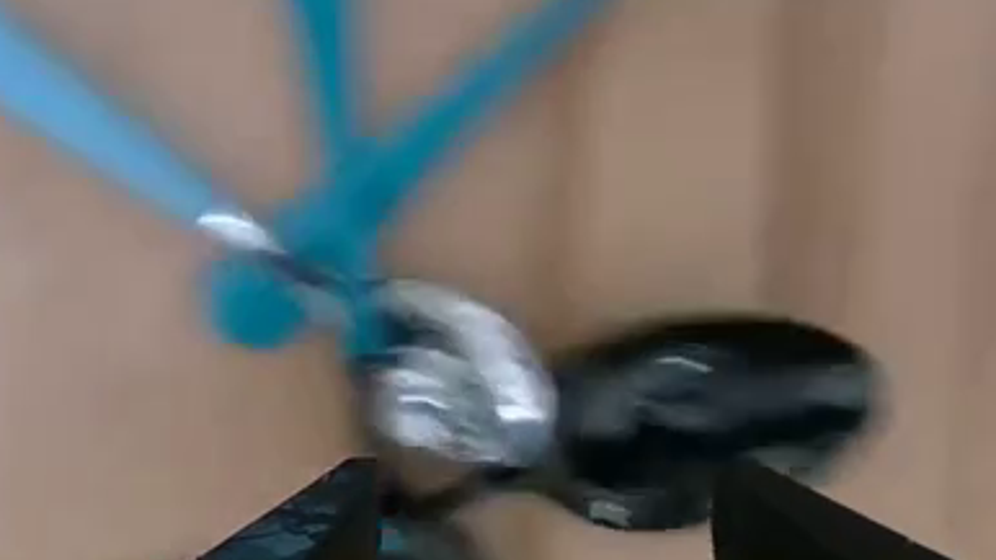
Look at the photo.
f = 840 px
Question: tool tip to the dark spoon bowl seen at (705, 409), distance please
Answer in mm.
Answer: 53 mm

